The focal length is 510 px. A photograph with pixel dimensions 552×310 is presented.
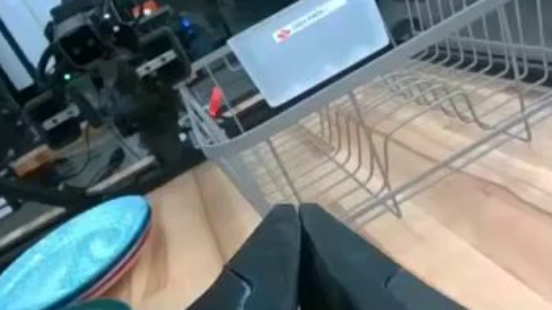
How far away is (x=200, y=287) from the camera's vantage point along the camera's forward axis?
46.4cm

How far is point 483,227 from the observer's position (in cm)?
36.4

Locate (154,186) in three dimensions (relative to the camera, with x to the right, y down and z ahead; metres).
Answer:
(-0.180, 0.046, 0.756)

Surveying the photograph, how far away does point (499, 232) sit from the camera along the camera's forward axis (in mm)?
352

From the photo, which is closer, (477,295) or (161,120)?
(477,295)

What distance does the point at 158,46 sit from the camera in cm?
56.7

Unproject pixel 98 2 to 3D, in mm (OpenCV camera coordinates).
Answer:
(-213, -182, 601)

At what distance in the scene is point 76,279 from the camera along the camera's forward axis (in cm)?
52.2

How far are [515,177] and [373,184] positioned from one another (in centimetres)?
12.6

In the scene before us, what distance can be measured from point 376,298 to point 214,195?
1.885 ft

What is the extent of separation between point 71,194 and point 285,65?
363 mm

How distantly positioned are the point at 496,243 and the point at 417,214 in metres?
0.077

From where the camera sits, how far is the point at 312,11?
61.7cm

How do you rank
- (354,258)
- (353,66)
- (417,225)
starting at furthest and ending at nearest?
(353,66), (417,225), (354,258)

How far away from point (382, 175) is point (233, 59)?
1.375 feet

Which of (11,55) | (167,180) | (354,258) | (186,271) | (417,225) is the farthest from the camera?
(11,55)

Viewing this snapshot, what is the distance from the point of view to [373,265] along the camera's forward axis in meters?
0.077

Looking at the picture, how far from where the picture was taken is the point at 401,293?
6.8cm

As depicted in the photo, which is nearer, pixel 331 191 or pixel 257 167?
pixel 331 191

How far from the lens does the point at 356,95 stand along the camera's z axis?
71.1 cm

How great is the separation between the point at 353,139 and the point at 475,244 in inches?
10.08

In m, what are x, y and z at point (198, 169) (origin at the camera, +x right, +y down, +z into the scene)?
(-0.113, 0.020, 0.751)

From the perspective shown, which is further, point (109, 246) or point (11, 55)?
point (11, 55)
